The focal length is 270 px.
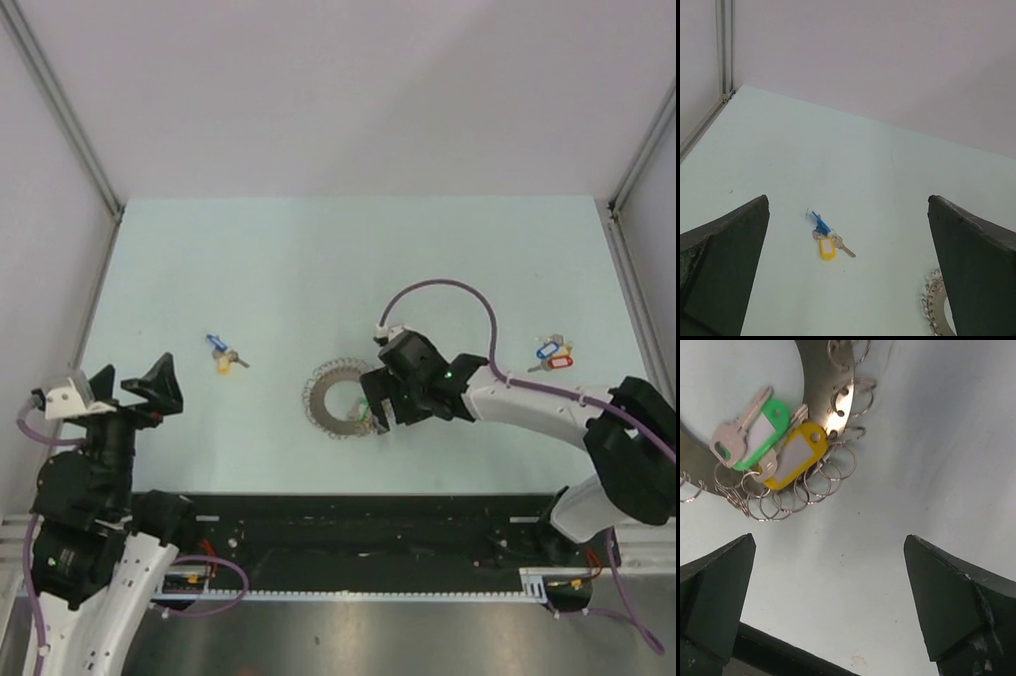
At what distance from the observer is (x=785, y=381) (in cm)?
15.0

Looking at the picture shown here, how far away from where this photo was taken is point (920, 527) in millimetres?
176

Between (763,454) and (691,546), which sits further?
(691,546)

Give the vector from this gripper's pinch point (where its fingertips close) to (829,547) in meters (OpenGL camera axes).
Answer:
(-0.002, -0.009, -0.038)

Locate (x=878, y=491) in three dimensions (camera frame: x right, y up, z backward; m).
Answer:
(0.019, 0.010, -0.169)

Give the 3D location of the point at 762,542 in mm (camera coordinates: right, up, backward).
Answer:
(-61, -24, -190)

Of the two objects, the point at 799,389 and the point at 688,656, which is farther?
the point at 799,389

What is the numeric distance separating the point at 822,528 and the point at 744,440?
0.07 m

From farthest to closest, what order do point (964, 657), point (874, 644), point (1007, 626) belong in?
point (874, 644), point (964, 657), point (1007, 626)

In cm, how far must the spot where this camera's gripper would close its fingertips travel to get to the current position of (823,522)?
3.3

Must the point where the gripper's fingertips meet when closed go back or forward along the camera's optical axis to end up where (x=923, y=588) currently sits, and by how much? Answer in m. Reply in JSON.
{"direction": "back", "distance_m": 0.027}

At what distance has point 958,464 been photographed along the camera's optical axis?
0.525 ft

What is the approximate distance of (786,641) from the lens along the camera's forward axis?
8.83 inches

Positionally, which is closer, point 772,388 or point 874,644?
point 772,388

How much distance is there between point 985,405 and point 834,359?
83 mm

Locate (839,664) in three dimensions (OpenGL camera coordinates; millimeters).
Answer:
(-8, -132, -229)

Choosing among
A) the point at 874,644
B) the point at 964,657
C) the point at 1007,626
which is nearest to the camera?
the point at 1007,626

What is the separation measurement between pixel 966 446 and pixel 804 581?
0.14 metres

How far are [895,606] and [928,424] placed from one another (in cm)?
12.7

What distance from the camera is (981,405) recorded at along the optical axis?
0.15m

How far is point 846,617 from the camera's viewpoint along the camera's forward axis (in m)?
0.21

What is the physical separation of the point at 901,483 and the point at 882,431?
3.3cm

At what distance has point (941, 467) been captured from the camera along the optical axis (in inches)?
6.34

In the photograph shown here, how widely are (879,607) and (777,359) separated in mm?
175

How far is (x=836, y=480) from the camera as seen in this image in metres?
0.17

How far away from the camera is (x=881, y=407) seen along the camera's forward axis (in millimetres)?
151

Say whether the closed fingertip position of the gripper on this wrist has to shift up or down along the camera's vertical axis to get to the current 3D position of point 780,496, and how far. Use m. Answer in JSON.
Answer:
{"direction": "up", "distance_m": 0.026}
